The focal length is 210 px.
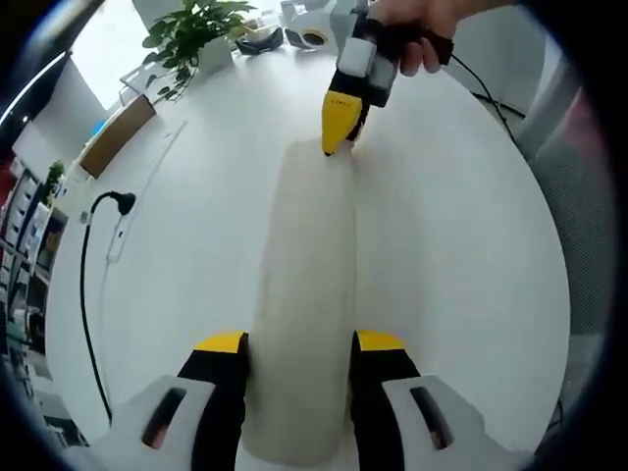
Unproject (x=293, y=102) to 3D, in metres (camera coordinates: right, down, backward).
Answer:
(-0.018, -0.197, -0.258)

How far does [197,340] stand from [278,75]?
1.540 feet

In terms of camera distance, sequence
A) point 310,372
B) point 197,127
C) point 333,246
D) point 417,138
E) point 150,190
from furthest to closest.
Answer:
point 197,127 → point 150,190 → point 417,138 → point 333,246 → point 310,372

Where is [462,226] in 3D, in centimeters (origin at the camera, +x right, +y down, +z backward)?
(13.1, -0.9, -13.7)

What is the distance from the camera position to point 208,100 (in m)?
0.346

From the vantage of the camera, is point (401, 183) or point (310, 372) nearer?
point (310, 372)

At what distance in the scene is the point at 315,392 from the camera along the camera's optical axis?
7.9cm

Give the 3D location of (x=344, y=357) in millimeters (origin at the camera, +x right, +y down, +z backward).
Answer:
(19, 59, -88)

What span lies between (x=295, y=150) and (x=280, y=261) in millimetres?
92

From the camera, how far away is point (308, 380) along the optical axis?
8.3 centimetres

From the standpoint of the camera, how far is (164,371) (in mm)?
124

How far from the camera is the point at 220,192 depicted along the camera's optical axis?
0.650 feet

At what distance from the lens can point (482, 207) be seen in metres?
0.140

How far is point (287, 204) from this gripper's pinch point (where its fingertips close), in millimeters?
72

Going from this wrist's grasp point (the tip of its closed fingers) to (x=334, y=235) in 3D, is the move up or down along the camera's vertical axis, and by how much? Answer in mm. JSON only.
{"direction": "up", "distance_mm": 51}

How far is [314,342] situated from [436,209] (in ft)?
0.461

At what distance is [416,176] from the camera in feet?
0.543

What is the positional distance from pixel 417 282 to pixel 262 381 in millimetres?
116

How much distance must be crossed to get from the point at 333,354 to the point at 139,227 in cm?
27.0

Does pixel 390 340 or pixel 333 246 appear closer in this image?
pixel 390 340

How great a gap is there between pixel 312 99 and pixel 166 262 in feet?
0.925

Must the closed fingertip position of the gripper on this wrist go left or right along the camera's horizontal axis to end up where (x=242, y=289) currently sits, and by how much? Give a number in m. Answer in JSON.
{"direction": "left", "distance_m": 0.045}

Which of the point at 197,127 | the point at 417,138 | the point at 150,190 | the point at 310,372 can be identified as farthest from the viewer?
the point at 197,127

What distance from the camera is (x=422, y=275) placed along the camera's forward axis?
0.129 m

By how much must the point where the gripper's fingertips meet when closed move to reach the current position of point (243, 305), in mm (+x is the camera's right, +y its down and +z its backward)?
(-44, 0, -18)

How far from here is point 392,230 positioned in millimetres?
148
